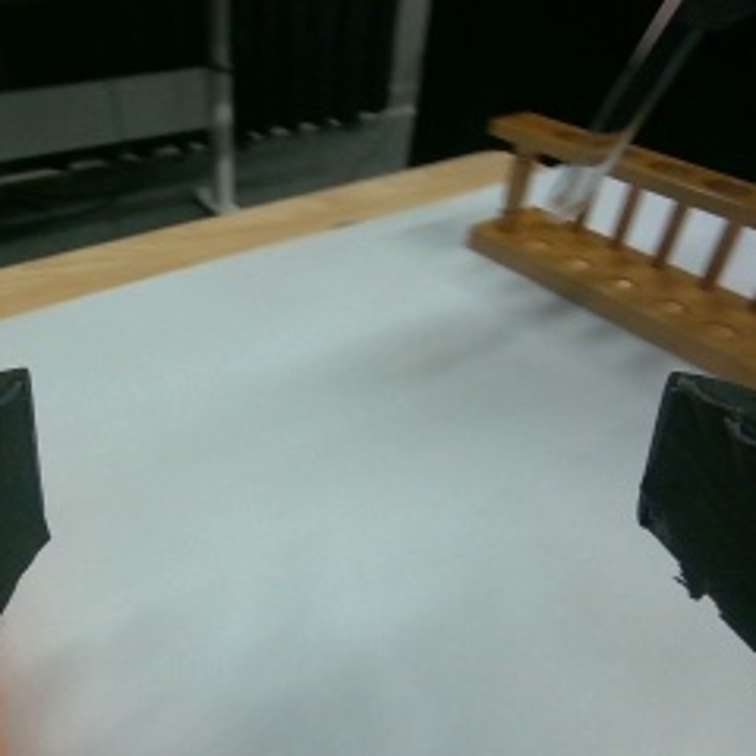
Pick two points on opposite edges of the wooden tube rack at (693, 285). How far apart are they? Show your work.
Real size ≈ 9.2 cm
Edge pixels: (672, 352), (727, 178)
Size in pixels = √((727 - 672)² + (352 - 178)²) = 182 px
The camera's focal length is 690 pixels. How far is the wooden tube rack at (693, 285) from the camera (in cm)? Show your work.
Distance from the camera = focal length · real size / size in pixels = 690 · 9.2 / 182 = 34.9 cm
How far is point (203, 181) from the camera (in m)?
2.143
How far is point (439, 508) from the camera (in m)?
0.281
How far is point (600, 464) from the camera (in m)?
0.303
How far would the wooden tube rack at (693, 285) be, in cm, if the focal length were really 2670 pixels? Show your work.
Distance from the camera = focal length · real size / size in pixels = 2670 · 9.2 / 182 = 135.0 cm
